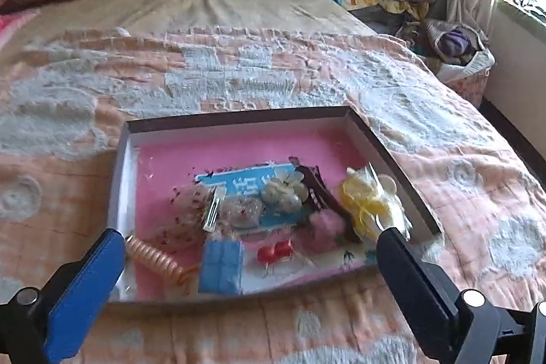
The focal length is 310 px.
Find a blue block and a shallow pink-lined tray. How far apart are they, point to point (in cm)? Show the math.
Blue block: pixel (222, 257), depth ≈ 22.3 cm
Shallow pink-lined tray: pixel (161, 153), depth ≈ 36.5 cm
Difference in the image plane ≈ 11.5 cm
Depth difference = 36.5 - 22.3 = 14.2 cm
Total distance = √(difference in the image plane² + depth difference²) = √(11.5² + 14.2²) = 18.3 cm
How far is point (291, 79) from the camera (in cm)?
54.5
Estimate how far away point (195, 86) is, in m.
0.49
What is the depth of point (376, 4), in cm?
149.0
